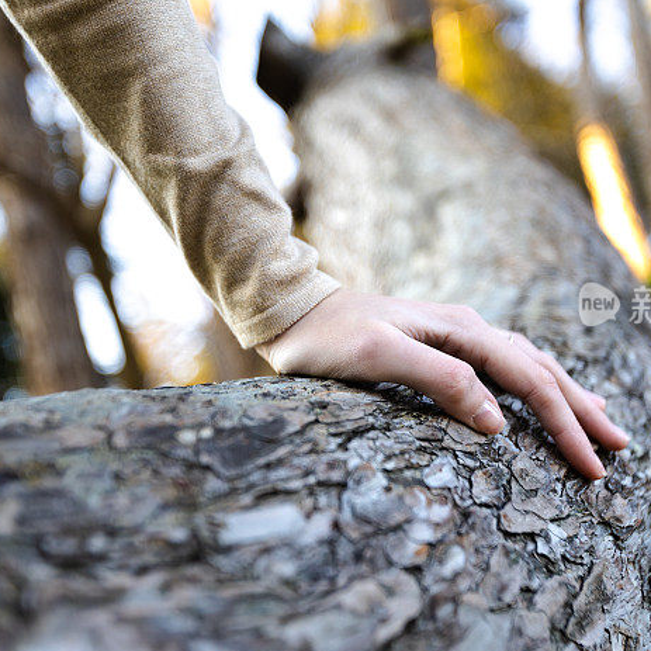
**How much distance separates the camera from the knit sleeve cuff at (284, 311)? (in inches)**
The depth is 19.3 inches.

